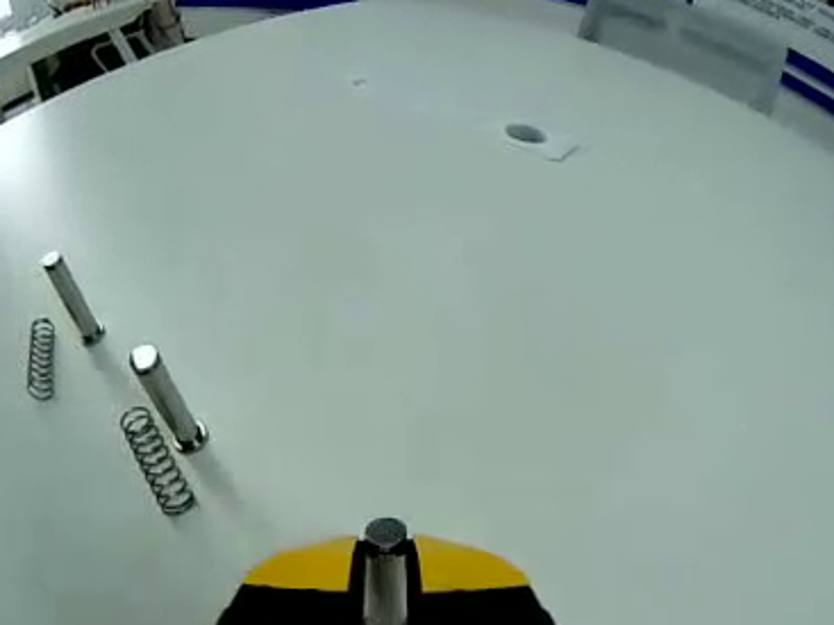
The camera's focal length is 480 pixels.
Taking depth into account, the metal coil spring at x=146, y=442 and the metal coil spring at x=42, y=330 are 11.7 cm apart.
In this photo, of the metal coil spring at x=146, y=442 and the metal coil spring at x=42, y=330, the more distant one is the metal coil spring at x=42, y=330.
